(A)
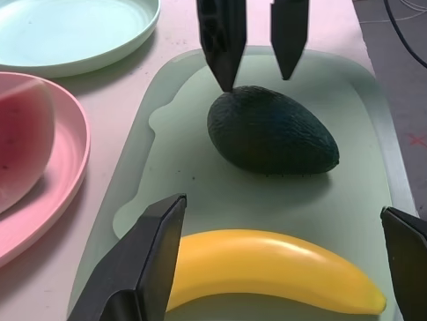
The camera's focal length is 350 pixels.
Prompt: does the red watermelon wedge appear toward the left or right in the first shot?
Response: Left.

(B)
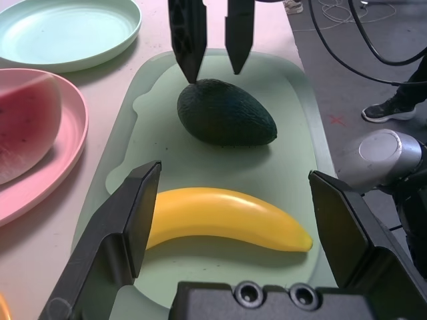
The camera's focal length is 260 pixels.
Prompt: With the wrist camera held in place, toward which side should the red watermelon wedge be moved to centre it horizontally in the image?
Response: Right.

